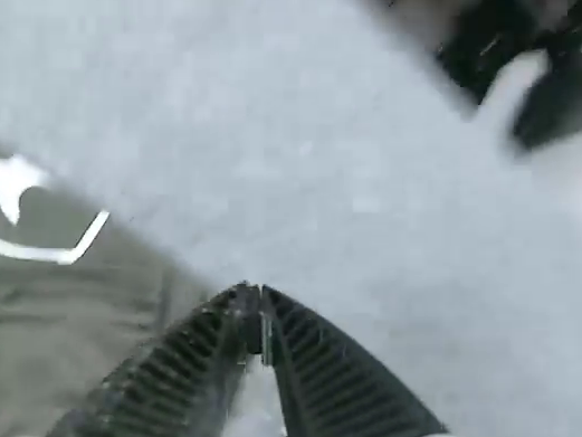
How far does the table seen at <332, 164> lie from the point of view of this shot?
310 mm
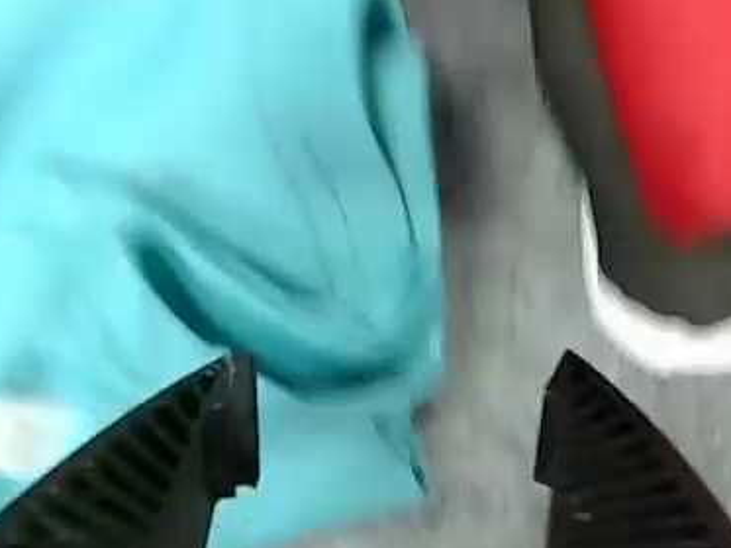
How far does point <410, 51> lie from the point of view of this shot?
210 mm
